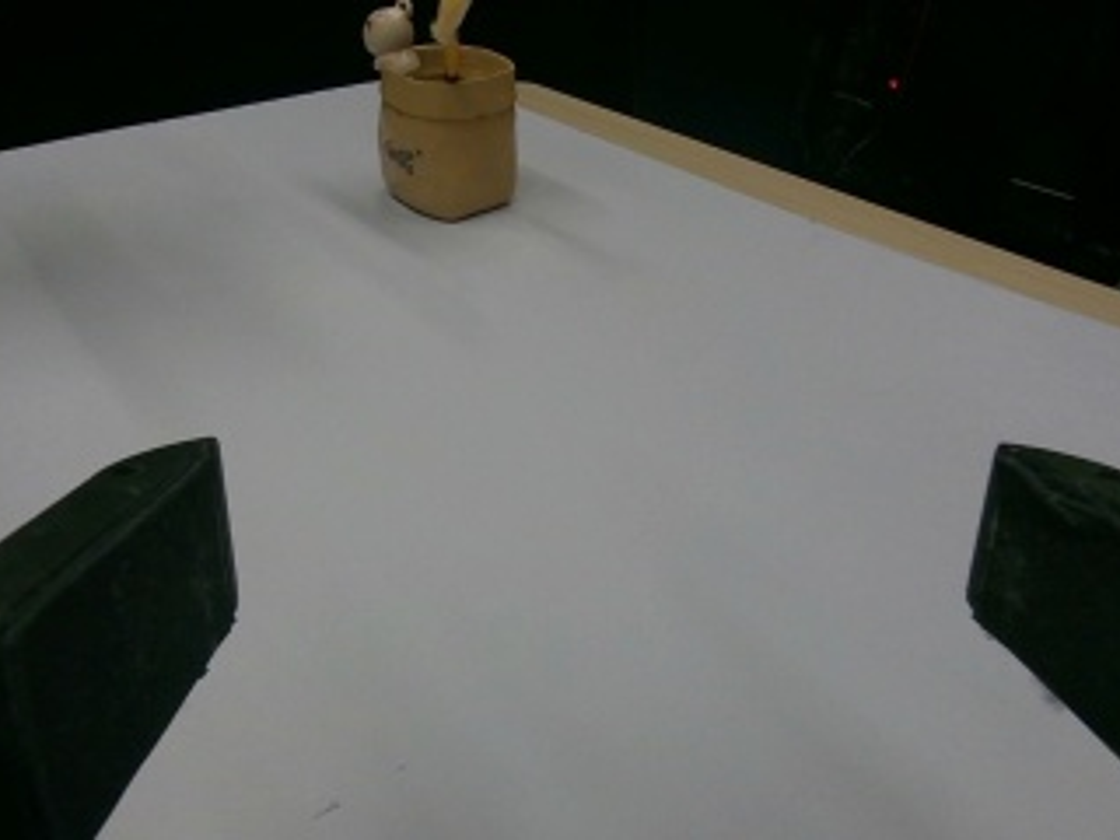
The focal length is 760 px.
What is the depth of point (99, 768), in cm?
6.5
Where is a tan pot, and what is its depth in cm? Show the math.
Position in the image: (449, 134)
Opposite edges: (448, 82), (448, 218)
Size in the image = 218 − 82 = 136 px
True size ≈ 7.1 cm
Depth = focal length × true size / size in the image = 760 × 7.1 / 136 = 39.7 cm
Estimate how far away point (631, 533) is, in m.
0.246
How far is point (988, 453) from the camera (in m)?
0.281
